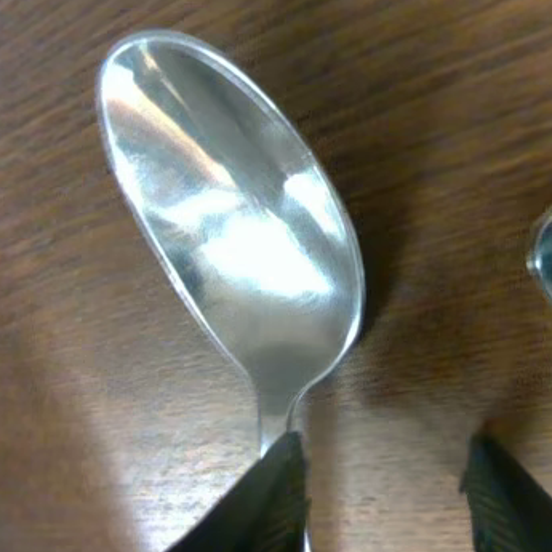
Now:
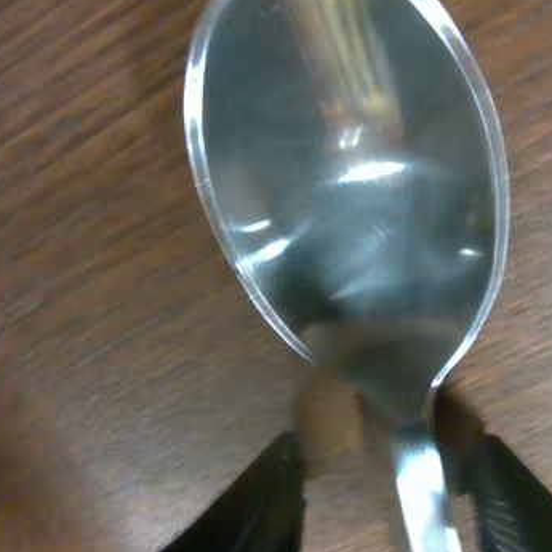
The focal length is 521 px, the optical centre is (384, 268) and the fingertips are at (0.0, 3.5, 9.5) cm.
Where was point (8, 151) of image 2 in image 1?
[43, 121]
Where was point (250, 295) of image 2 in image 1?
[170, 278]
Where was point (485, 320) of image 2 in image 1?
[349, 349]
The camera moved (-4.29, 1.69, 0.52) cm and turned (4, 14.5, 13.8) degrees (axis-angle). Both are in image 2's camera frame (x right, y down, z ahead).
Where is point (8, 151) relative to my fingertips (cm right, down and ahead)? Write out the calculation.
Same point in image 1: (43, 121)
Lens distortion: small
Corrected for the turn = (43, 121) rotated by (-4, -14.5, -13.8) degrees = (-211, 251)
Disparity in x = -211 − 8 = -219 px
Pixels from centre = -211 − 384 = -595 px
Depth = (focal length × move right − pixels from centre × move ahead) ÷ disparity = (521 × (-4.29) − (-595) × 0.52) ÷ (-219) = (-2235.09 − (-309.4)) ÷ (-219) = -1925.69 ÷ (-219) = 8.8 cm
Right of the camera = (x − centre x) × depth ÷ focal length = (8 − 384) × 8.8 ÷ 521 = -6.4 cm
Down from the camera = (y − centre y) × depth ÷ focal length = (151 − 268) × 8.8 ÷ 521 = -2.0 cm
From the fingertips = (right, down, depth) − fingertips = (-6.4, -2.0, 8.8) − (0.0, 3.5, 9.5) = (-6.4, -5.5, -0.7) cm
Between the fingers? no
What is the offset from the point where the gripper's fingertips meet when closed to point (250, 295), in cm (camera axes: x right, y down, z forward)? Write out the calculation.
Same point in image 1: (170, 278)
Lens distortion: small
Corrected for the turn = (170, 278) rotated by (-4, -14.5, -13.8) degrees = (8, 395)
Disparity in x = 8 − 250 = -242 px
Pixels from centre = 8 − 384 = -376 px
Depth = (focal length × move right − pixels from centre × move ahead) ÷ disparity = (521 × (-4.29) − (-376) × 0.52) ÷ (-242) = (-2235.09 − (-195.52)) ÷ (-242) = -2039.57 ÷ (-242) = 8.4 cm
Right of the camera = (x − centre x) × depth ÷ focal length = (250 − 384) × 8.4 ÷ 521 = -2.2 cm
Down from the camera = (y − centre y) × depth ÷ focal length = (295 − 268) × 8.4 ÷ 521 = 0.4 cm
From the fingertips = (right, down, depth) − fingertips = (-2.2, 0.4, 8.4) − (0.0, 3.5, 9.5) = (-2.2, -3.1, -1.1) cm
Between the fingers? no
